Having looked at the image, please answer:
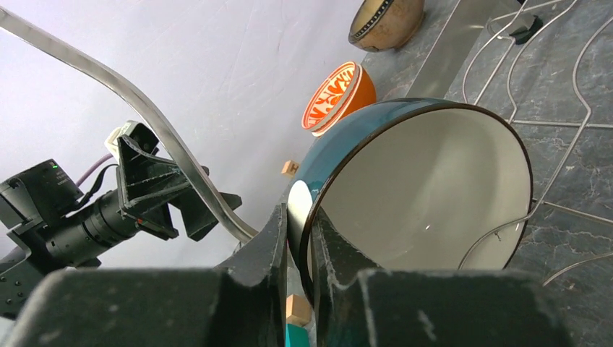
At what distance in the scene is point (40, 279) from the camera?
13.11 inches

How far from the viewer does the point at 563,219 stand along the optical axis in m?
0.177

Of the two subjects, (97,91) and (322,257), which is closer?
(322,257)

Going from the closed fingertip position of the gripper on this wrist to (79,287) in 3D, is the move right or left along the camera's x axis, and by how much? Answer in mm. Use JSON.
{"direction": "left", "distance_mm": 22}

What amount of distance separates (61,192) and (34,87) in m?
0.358

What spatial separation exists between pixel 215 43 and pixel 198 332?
0.651 meters

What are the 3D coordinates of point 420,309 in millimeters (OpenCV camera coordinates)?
(12, 14, 31)

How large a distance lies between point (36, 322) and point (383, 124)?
10.5 centimetres

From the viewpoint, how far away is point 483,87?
0.281 m

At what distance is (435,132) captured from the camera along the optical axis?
13.8cm

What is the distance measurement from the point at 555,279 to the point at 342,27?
0.595m

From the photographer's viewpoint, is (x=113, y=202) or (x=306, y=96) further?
(x=306, y=96)

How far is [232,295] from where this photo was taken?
0.117 feet

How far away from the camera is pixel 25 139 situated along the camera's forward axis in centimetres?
58.4

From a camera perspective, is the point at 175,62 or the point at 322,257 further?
the point at 175,62

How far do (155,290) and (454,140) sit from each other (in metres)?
0.138

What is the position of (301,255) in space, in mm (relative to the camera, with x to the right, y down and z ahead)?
(-1, 30, 117)

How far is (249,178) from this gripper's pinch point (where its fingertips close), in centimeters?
56.3

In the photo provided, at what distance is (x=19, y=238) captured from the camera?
32.5 centimetres

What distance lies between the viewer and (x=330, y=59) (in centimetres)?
65.5

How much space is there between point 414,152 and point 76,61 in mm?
194

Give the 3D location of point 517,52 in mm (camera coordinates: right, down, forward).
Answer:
(182, -104, 264)

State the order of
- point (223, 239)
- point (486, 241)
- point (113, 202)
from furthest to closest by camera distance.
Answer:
point (223, 239) → point (113, 202) → point (486, 241)

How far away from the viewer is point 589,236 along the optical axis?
16.2cm

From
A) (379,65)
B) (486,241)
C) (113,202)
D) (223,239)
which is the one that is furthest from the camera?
(223,239)

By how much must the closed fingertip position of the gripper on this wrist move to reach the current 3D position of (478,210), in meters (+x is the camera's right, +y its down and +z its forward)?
(0.087, 0.001, 0.003)

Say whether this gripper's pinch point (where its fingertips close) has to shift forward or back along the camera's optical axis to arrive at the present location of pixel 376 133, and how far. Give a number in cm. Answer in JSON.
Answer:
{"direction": "back", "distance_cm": 3.7}
